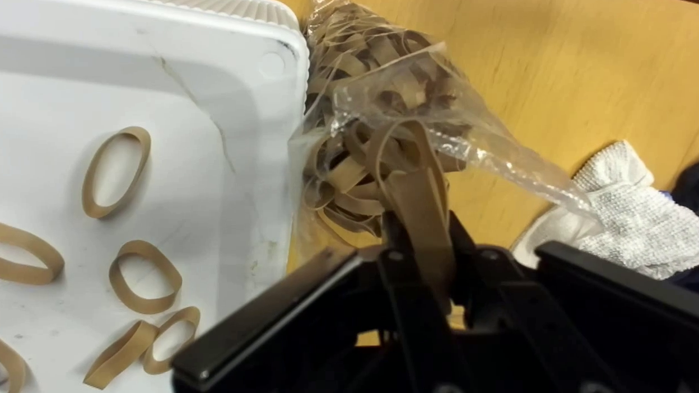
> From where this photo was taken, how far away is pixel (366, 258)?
Approximately 0.125 m
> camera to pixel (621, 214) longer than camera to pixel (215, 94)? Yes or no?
Yes
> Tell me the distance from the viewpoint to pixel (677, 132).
Approximately 0.491 m
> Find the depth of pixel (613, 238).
Approximately 0.464 m
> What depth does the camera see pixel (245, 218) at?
Approximately 0.253 m
